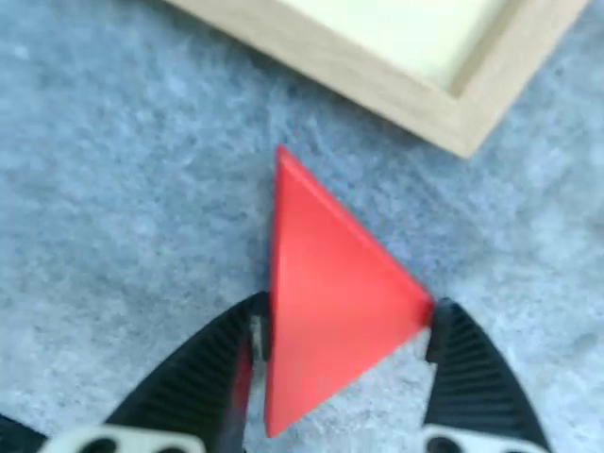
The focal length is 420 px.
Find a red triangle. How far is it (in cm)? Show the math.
Position in the image: (346, 306)
Endpoints: (271, 291), (431, 299)
Span in pixels = √((431 - 271)² + (299 - 291)²) = 160 px
Real span ≈ 4.2 cm
Depth = focal length × real span / span in pixels = 420 × 4.2 / 160 = 11.0 cm
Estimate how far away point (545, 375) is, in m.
0.134
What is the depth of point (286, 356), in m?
0.114
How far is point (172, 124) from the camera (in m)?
0.099
